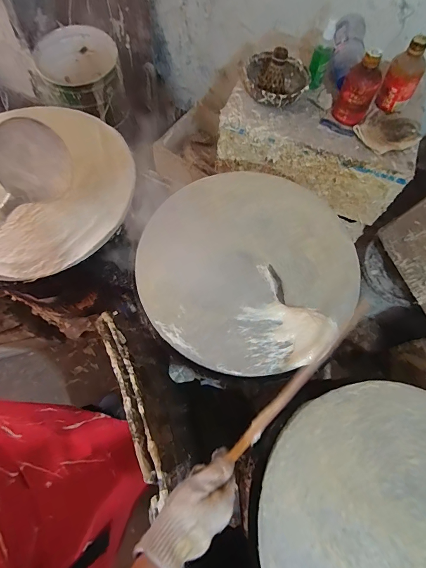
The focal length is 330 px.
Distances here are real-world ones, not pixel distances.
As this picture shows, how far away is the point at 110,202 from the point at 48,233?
122 millimetres

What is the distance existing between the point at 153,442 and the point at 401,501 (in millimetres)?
371

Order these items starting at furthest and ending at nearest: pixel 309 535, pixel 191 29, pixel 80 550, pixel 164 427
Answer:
1. pixel 191 29
2. pixel 164 427
3. pixel 80 550
4. pixel 309 535

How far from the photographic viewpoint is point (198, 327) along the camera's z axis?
53.1cm

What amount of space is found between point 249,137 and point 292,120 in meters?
0.100

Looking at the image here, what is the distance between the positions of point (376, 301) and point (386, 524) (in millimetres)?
866

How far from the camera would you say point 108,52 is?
4.402 ft

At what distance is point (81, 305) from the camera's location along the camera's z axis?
763mm

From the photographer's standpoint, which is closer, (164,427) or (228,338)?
(228,338)

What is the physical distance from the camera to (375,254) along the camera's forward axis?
1.184m

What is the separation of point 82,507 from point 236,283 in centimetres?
40.5

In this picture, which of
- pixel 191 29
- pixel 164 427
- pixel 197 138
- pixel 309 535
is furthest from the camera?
pixel 197 138

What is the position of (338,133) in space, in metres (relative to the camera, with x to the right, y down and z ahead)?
(0.277, -0.333, 0.729)

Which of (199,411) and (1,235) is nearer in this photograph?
(1,235)

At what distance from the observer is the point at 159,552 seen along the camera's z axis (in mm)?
362

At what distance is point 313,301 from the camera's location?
54.9 cm

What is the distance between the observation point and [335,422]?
0.483 metres

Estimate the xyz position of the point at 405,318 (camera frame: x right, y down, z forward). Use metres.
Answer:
(0.695, 0.126, 1.193)

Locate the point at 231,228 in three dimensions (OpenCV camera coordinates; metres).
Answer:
(0.033, -0.099, 0.589)

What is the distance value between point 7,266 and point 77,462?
34.0cm

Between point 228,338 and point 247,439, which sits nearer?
point 247,439

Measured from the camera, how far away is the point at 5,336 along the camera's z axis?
1113 millimetres

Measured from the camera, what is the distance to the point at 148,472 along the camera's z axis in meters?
0.534
